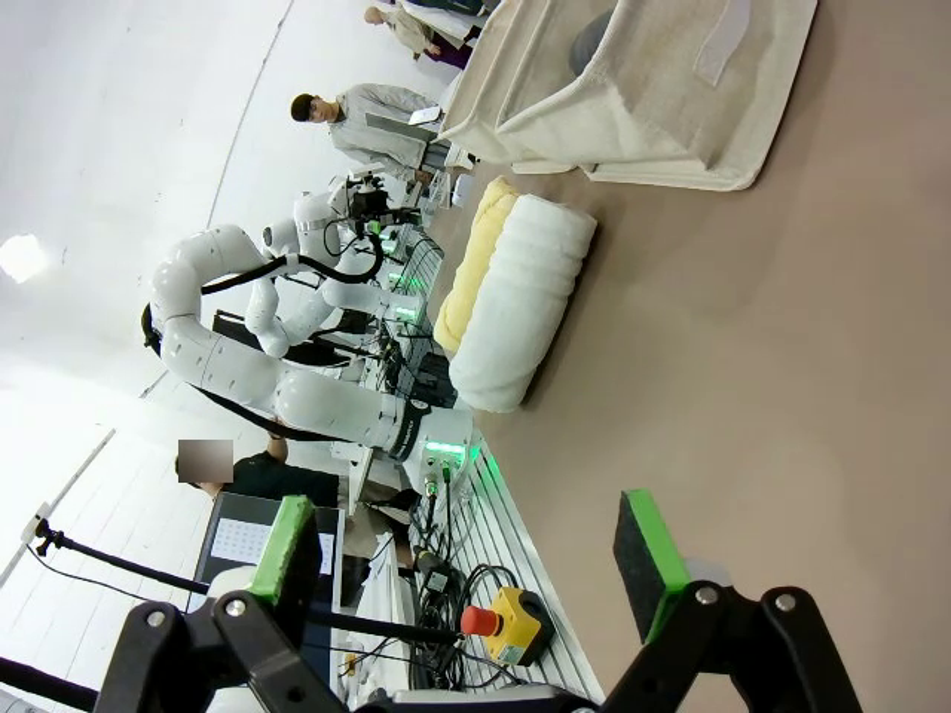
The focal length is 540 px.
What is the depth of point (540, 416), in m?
0.503
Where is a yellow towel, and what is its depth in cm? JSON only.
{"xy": [450, 311], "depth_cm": 66.1}
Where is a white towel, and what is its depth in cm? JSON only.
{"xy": [543, 244], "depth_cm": 47.5}
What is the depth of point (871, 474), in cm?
18.4
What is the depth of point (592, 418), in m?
0.418
